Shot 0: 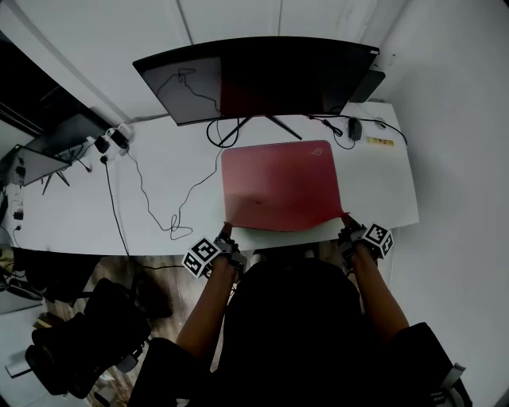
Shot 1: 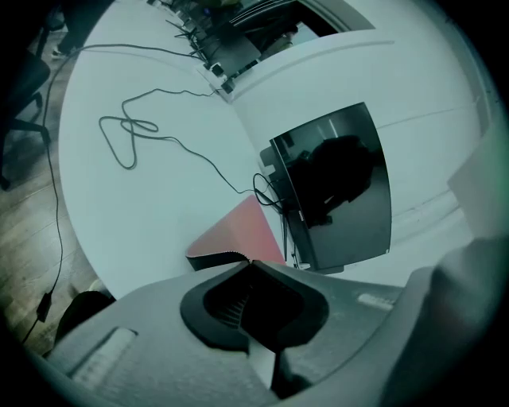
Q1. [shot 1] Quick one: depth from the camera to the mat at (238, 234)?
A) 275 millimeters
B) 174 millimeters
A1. A) 275 millimeters

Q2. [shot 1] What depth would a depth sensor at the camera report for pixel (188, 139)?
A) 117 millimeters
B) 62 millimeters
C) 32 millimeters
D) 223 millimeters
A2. D) 223 millimeters

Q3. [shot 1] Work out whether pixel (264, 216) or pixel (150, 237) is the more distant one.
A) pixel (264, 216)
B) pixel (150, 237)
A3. A) pixel (264, 216)

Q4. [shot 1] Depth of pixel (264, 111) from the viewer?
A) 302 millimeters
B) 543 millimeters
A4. B) 543 millimeters

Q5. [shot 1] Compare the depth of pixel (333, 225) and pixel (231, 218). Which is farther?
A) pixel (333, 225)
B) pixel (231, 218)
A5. A) pixel (333, 225)

